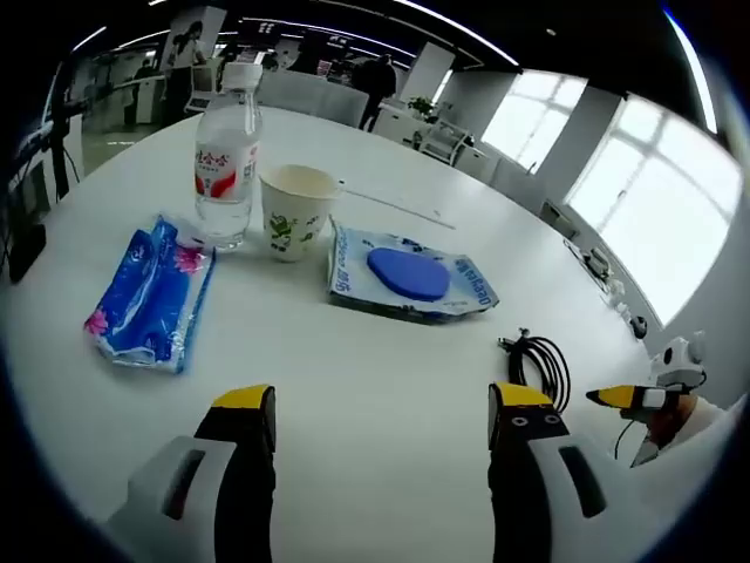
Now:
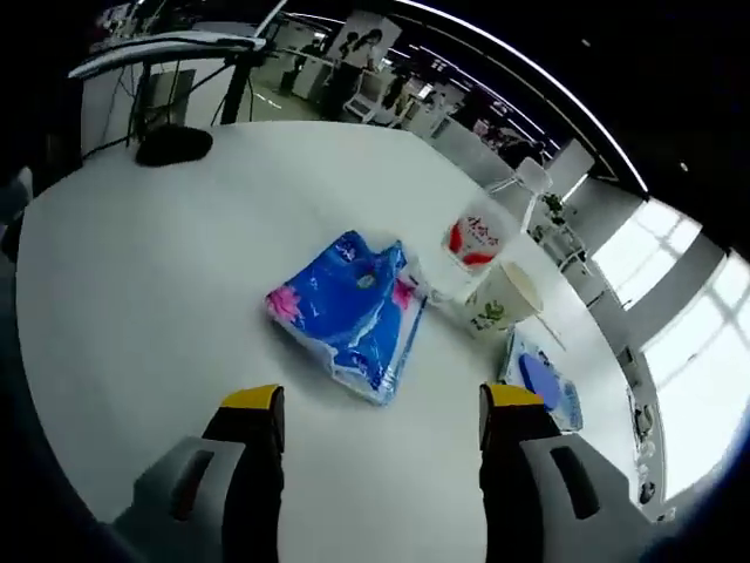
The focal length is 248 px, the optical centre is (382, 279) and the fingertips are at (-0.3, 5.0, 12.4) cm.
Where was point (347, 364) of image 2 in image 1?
[133, 346]
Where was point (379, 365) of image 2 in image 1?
[166, 334]
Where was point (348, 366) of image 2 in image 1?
[133, 348]
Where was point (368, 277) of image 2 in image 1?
[148, 262]
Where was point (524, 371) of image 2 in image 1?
[376, 270]
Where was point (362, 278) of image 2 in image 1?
[145, 266]
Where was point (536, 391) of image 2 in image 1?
[405, 286]
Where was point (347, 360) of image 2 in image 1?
[134, 342]
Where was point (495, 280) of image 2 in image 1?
[262, 195]
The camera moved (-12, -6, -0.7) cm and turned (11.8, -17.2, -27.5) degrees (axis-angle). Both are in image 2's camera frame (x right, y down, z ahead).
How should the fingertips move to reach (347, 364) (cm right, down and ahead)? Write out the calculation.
Same point in image 1: (133, 346)
Lens distortion: too large to triangulate
Depth by eye ≈ 15.2 cm
Right of the camera ≈ -2.2 cm
Down from the camera ≈ 5.5 cm
From the fingertips = (right, down, depth) − fingertips = (-2.2, 5.5, 15.2) − (-0.3, 5.0, 12.4) = (-1.9, 0.5, 2.8) cm
Between the fingers? no
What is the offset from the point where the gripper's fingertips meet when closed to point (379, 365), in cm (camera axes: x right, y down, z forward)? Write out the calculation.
Same point in image 1: (166, 334)
Lens distortion: too large to triangulate
Depth by eye ≈ 17.1 cm
Right of the camera ≈ -0.2 cm
Down from the camera ≈ 6.2 cm
From the fingertips = (right, down, depth) − fingertips = (-0.2, 6.2, 17.1) − (-0.3, 5.0, 12.4) = (0.1, 1.2, 4.7) cm
Between the fingers? no
